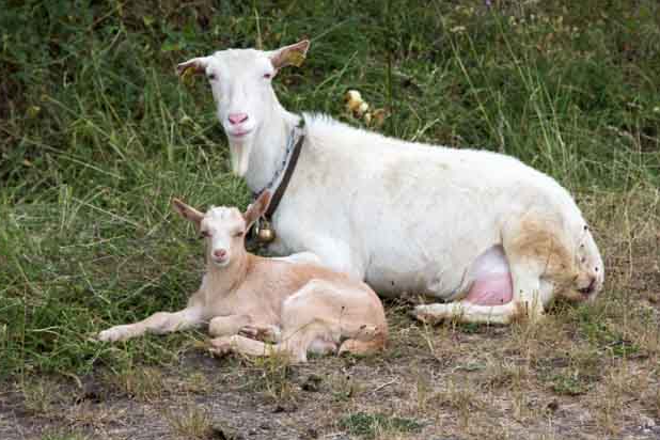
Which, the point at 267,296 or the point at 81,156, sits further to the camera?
the point at 81,156

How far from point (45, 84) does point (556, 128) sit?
3216mm

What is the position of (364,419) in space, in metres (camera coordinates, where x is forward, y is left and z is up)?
(10.50, -0.14, -0.78)

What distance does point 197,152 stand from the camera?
16563mm

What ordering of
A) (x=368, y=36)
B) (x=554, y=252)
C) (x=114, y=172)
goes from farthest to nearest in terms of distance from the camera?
(x=368, y=36), (x=114, y=172), (x=554, y=252)

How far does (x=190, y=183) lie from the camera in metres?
15.3

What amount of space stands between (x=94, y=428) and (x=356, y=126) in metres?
6.82

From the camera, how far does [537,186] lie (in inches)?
527

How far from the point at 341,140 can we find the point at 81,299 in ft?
6.24

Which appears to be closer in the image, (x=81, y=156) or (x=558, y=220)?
(x=558, y=220)

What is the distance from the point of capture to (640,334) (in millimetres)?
12486

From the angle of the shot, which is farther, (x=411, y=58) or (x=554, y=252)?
(x=411, y=58)

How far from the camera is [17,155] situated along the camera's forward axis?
644 inches

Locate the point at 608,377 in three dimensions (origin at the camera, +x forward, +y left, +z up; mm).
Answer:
(11559, -1195, -677)

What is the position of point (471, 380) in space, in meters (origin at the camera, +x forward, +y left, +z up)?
(11.50, -0.60, -0.69)

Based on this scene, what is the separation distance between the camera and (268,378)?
37.2 feet

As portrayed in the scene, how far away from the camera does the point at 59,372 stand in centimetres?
1153

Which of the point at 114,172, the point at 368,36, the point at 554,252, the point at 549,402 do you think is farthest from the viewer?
the point at 368,36

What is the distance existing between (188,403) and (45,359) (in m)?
0.90

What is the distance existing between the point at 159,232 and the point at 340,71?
381 centimetres

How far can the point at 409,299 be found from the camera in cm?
1356

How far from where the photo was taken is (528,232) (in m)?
13.1

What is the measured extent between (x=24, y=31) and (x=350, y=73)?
89.6 inches
